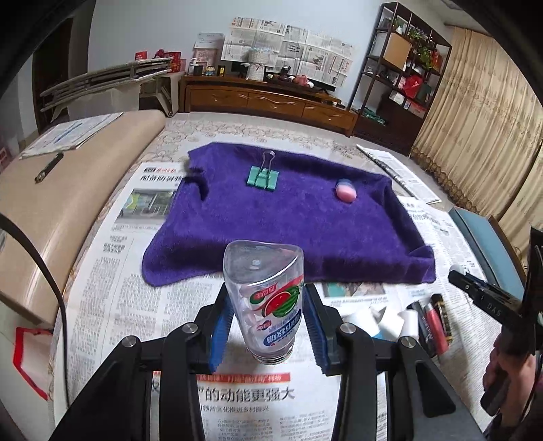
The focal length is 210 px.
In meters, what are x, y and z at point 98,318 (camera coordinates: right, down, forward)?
(-0.158, 0.077, 0.136)

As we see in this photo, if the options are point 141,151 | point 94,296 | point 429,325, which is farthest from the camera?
point 141,151

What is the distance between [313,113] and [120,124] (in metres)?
1.978

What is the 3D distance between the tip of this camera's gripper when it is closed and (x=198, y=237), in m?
0.085

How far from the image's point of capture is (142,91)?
4.461ft

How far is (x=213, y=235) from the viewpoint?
0.602 feet

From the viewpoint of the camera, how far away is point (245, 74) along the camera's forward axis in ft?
5.062

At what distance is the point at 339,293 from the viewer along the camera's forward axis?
0.209m

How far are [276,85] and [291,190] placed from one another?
186.2 centimetres

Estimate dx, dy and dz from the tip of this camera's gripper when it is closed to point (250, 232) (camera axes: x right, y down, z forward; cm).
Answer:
(-2.0, -3.9, 10.7)

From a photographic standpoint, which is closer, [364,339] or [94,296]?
[364,339]

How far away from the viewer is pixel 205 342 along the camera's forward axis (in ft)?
0.227

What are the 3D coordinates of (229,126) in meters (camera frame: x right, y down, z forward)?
(-0.097, -0.275, 0.467)

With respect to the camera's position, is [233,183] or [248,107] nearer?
[233,183]

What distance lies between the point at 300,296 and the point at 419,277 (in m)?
0.237

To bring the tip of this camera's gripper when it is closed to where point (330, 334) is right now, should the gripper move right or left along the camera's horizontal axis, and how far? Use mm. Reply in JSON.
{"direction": "right", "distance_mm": 25}

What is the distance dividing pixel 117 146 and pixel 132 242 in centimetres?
19.7

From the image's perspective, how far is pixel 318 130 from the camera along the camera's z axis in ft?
6.228

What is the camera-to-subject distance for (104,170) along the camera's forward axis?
223mm

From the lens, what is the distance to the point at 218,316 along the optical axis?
0.084 meters

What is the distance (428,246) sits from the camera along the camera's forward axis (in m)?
0.235

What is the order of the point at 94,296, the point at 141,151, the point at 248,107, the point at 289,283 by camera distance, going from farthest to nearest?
1. the point at 248,107
2. the point at 141,151
3. the point at 94,296
4. the point at 289,283

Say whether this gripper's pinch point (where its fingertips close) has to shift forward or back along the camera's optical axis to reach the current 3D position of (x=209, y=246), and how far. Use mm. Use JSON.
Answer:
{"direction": "forward", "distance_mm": 49}

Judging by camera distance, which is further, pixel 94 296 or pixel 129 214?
pixel 129 214

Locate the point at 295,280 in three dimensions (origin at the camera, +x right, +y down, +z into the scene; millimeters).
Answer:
(12, 20, 92)

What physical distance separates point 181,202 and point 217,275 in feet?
0.278

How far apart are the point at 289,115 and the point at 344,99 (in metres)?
0.867
